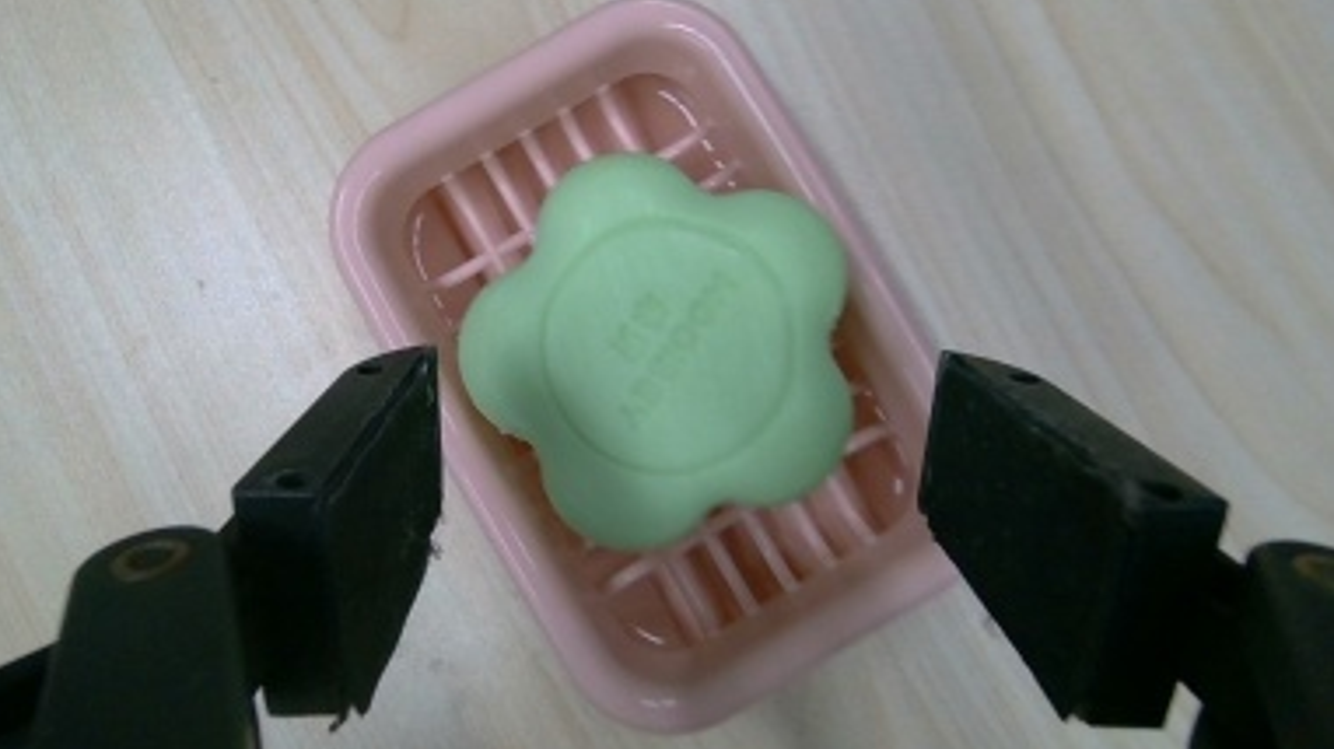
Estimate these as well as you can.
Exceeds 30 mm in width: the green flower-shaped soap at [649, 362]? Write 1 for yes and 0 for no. 1
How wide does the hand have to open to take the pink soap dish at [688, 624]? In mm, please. ~86 mm
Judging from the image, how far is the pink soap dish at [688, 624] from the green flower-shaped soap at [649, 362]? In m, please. ~0.062 m
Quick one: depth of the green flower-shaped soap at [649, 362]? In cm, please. ~11.8 cm
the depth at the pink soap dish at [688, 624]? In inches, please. ~5.9 in
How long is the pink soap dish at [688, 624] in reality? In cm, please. ~12.2 cm
